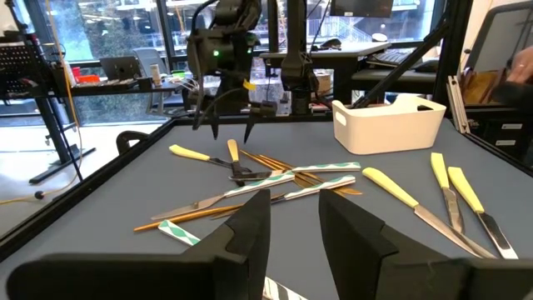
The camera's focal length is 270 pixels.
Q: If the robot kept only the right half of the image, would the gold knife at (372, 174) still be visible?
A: yes
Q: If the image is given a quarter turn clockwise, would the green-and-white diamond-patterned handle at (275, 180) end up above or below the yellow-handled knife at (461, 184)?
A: above
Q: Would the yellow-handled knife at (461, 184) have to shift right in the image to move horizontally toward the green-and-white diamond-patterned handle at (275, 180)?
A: no
